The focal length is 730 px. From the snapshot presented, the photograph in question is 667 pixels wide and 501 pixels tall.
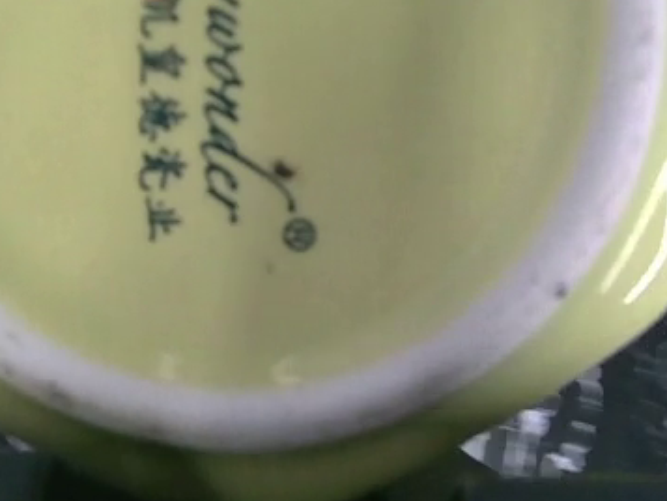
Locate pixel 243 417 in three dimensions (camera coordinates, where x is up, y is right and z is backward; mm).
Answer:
(-15, -8, -65)

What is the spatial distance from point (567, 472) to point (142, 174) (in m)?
0.57

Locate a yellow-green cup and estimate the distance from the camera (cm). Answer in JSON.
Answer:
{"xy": [234, 114], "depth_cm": 6.5}

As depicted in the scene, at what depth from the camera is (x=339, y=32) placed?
0.07m

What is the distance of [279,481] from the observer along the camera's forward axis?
0.07 m

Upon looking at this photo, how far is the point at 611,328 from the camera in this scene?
0.235 ft

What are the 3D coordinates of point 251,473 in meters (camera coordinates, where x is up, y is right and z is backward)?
(-0.021, -0.008, -0.069)

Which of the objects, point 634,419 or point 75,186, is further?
point 634,419

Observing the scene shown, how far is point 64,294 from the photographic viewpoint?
0.06m

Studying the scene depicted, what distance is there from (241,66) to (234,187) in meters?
0.01

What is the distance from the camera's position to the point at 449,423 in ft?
0.23

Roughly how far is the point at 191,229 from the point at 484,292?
0.090 feet

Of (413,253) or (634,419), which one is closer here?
(413,253)

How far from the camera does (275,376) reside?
0.215 feet

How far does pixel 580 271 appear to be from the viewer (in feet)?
0.23

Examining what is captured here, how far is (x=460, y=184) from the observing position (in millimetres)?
69

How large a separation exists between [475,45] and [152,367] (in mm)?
42
